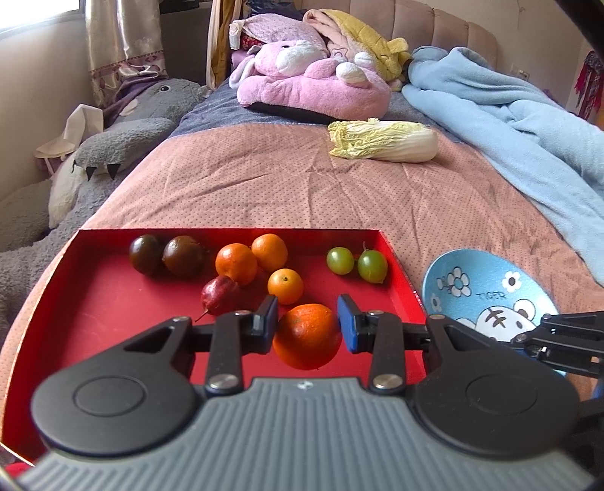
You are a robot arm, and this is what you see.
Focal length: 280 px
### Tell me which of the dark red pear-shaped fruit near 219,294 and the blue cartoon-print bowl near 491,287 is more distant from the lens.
The blue cartoon-print bowl

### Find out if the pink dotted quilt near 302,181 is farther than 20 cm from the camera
Yep

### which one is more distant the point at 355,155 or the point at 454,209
The point at 355,155

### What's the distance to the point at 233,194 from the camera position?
35.6 cm

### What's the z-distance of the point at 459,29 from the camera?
143.2 cm

